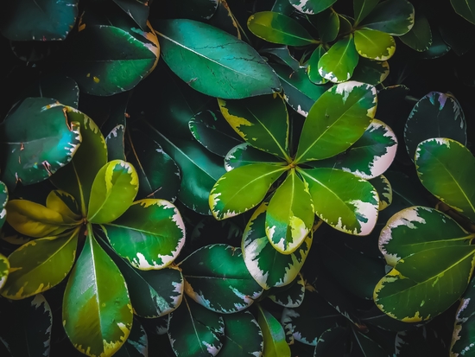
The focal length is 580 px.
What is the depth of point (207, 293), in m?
0.365
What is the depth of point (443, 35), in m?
0.384
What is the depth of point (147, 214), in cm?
33.0
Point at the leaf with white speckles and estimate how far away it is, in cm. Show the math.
Pixel: (219, 279)
Edge pixels: (186, 258), (253, 301)
Size in pixels = sqrt((253 - 186)**2 + (301 - 258)**2) = 80 px
Real size ~ 5.0 cm
Distance from the camera = focal length * real size / size in pixels = 580 * 5.0 / 80 = 36.2 cm
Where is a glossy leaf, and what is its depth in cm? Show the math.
Pixel: (214, 60)
Edge pixels: (154, 26), (274, 90)
Size in pixels = sqrt((274 - 154)**2 + (90 - 26)**2) = 136 px
Real size ~ 8.0 cm
Distance from the camera = focal length * real size / size in pixels = 580 * 8.0 / 136 = 34.1 cm
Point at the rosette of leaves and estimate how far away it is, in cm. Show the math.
Pixel: (98, 246)
Edge pixels: (70, 108), (117, 350)
Size in pixels = sqrt((117 - 70)**2 + (350 - 108)**2) = 247 px
Real size ~ 13.7 cm
Distance from the camera = focal length * real size / size in pixels = 580 * 13.7 / 247 = 32.2 cm
